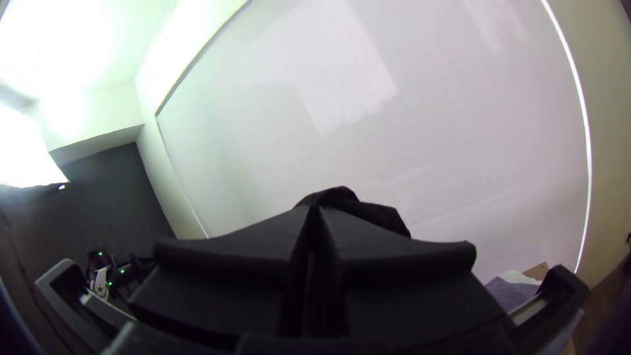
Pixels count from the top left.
depth of the spot at pixel x=442, y=108
(in inches) 21.5 in
Which would the camera see as farther away: the spot at pixel x=133, y=218 or the spot at pixel x=239, y=155? the spot at pixel x=133, y=218
Give an estimate of the distance between the spot at pixel x=142, y=150 and the spot at pixel x=239, y=155. (in inches) 45.4 in
the depth at the spot at pixel x=457, y=92 (inches)? 20.4 in
Give the depth of the spot at pixel x=281, y=181 relative to the camera. (in inches) 32.9 in
which is nearer, the spot at pixel x=142, y=150 or the spot at pixel x=474, y=148 the spot at pixel x=474, y=148
